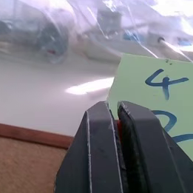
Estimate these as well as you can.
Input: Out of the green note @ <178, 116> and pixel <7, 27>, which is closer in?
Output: The nearer one is the green note @ <178, 116>.
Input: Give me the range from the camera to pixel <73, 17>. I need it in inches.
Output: Pixel <73, 17> sits about 19.0in away.
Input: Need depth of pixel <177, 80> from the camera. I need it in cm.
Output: Maybe 15.7cm.
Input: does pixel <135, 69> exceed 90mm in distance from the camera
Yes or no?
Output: yes
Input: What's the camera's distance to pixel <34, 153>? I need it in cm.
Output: About 26.1cm.
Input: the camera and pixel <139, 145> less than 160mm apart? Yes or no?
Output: yes
